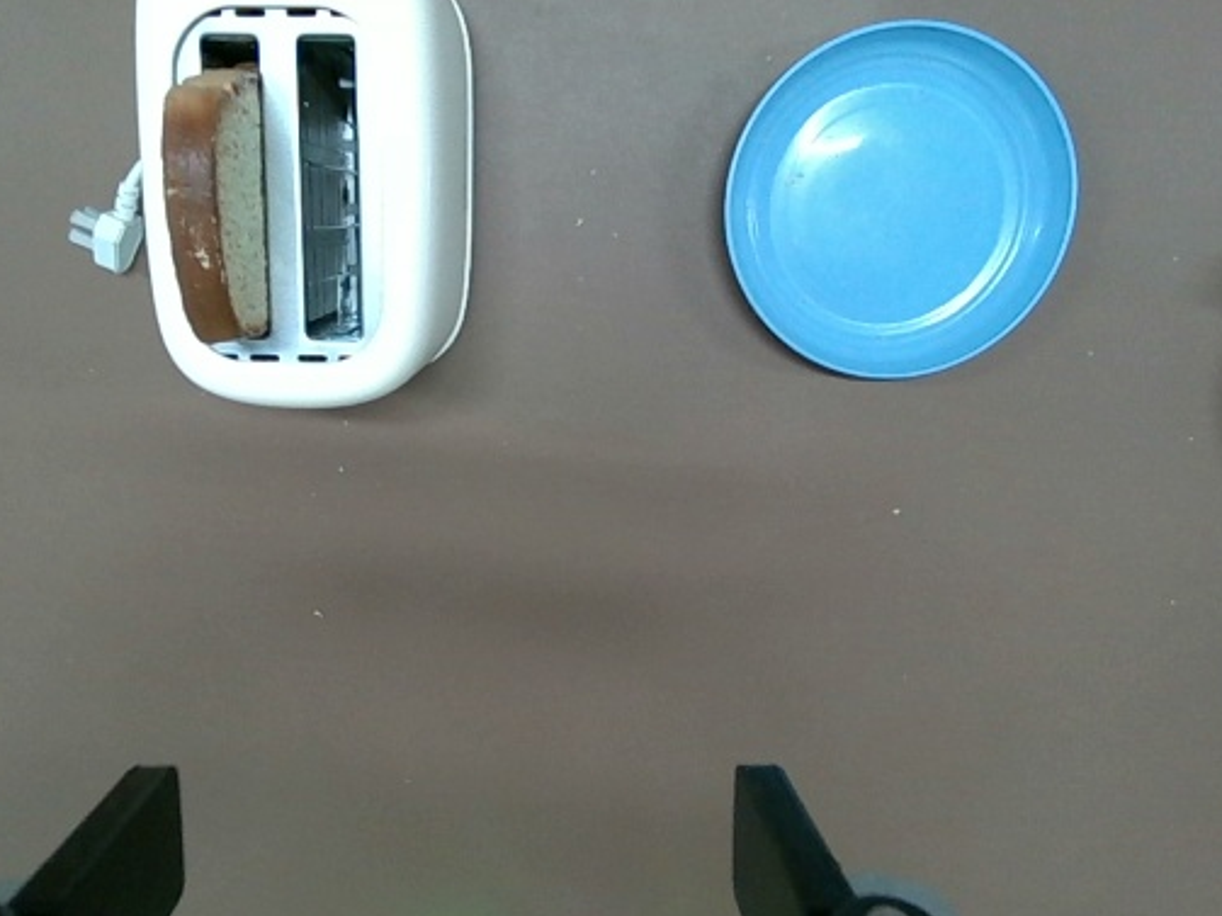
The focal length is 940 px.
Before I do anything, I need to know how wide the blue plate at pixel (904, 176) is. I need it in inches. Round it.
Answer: 8 in
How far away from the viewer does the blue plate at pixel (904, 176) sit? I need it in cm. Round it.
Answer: 54 cm
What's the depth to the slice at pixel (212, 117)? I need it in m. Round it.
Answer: 0.34 m
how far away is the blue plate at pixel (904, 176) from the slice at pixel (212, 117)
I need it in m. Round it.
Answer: 0.39 m
